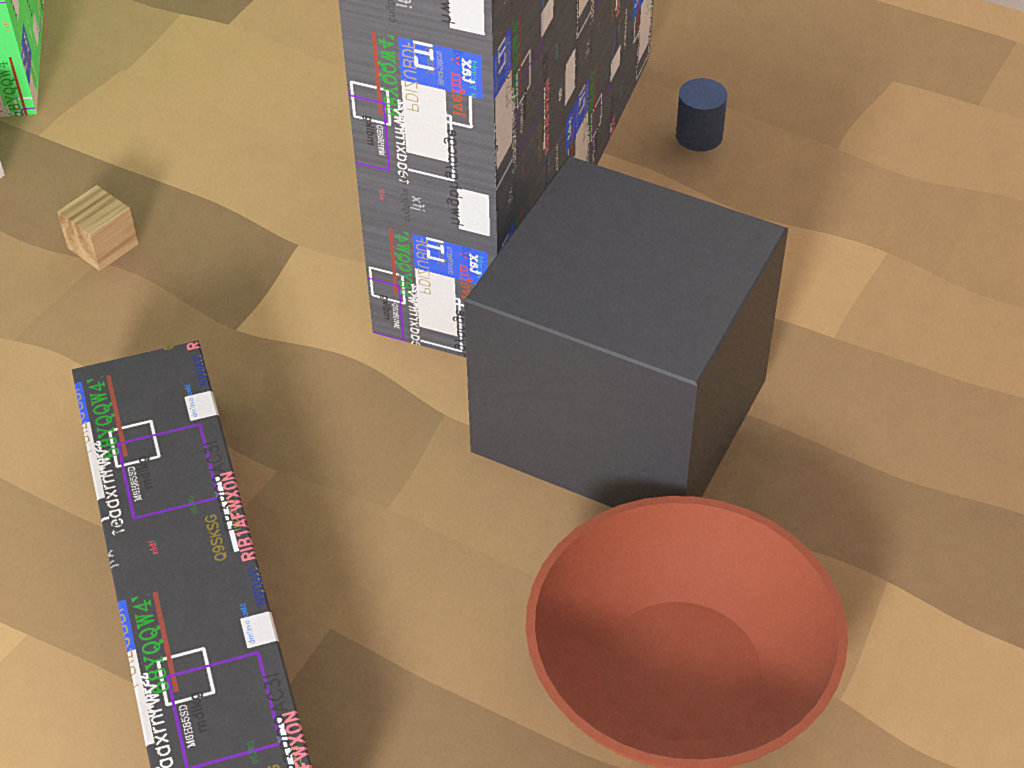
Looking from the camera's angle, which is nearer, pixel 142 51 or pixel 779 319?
pixel 779 319

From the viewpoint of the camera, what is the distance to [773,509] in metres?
0.631

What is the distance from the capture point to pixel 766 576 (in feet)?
1.939

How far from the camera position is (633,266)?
1.955ft

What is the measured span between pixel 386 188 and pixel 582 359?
0.102m

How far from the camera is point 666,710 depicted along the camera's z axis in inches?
22.55

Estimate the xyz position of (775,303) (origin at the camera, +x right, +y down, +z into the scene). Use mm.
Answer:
(95, -29, 634)

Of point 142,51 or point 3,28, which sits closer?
point 3,28

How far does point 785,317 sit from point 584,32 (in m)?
0.136

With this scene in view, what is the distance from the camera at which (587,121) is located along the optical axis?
2.336 ft

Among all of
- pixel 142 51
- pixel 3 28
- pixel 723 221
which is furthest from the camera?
pixel 142 51

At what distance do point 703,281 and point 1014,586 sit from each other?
0.499 ft

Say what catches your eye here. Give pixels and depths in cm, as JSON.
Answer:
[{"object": "cube", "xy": [98, 227], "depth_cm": 70.0}, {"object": "bowl", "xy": [686, 632], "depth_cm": 59.2}]

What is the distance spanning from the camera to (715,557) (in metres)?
0.599

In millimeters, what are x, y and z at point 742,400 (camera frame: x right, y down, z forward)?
(84, 6, 641)

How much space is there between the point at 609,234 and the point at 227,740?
0.213 meters

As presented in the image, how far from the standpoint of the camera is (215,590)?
567 millimetres

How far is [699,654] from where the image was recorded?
0.586m
